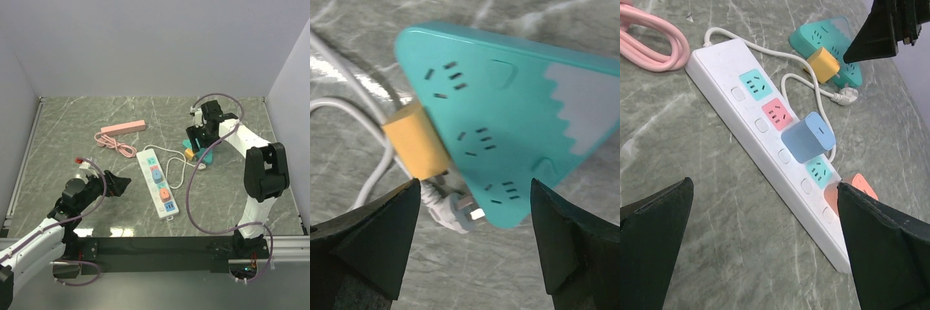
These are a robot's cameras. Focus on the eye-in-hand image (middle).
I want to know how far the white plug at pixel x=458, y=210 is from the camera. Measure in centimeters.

19.8 cm

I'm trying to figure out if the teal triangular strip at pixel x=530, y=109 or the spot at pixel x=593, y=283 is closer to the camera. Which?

the spot at pixel x=593, y=283

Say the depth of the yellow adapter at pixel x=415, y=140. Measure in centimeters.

15.5 cm

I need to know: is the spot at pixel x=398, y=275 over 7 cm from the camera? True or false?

true

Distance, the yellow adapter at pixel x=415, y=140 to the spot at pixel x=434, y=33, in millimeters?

61 mm

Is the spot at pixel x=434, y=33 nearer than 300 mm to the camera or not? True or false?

true

